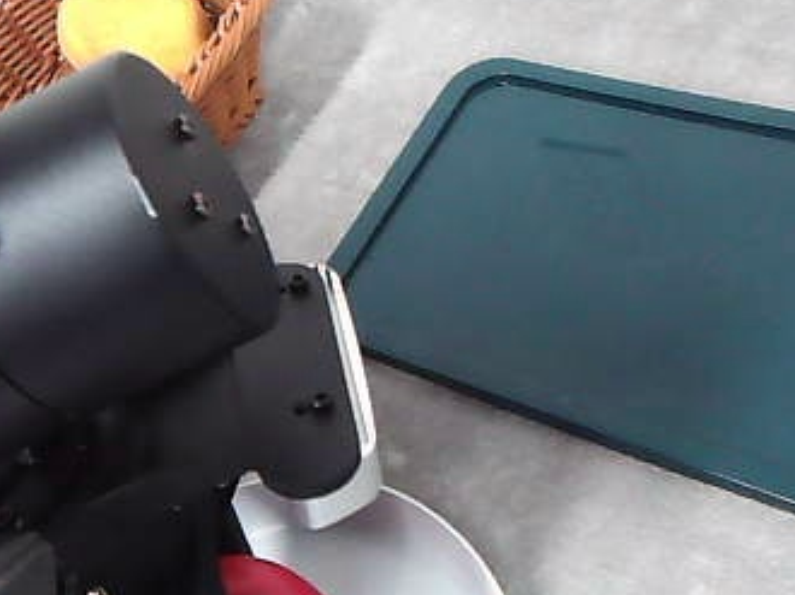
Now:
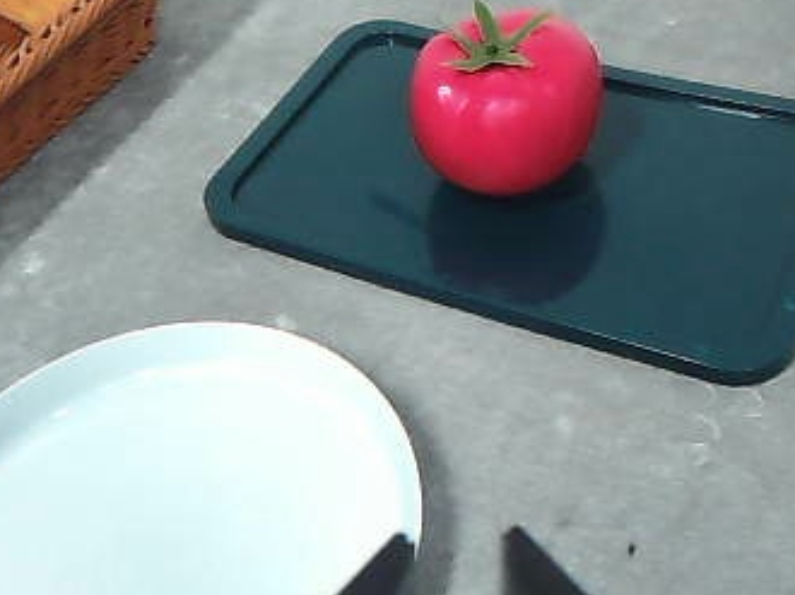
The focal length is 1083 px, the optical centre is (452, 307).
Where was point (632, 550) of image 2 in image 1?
out of view
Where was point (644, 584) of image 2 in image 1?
out of view
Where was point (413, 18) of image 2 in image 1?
[530, 50]
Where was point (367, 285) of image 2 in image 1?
[483, 406]
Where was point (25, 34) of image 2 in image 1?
hidden
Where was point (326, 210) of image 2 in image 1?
[438, 312]
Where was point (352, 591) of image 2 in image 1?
on the gripper
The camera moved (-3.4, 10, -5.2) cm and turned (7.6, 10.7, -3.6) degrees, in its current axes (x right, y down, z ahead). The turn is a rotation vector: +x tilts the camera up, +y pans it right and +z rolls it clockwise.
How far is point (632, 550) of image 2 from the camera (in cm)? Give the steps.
Same point in image 1: out of view, so can't triangulate
Depth ≈ 36.4 cm
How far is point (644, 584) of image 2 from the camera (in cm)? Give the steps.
Same point in image 1: out of view, so can't triangulate
Depth ≈ 35.3 cm
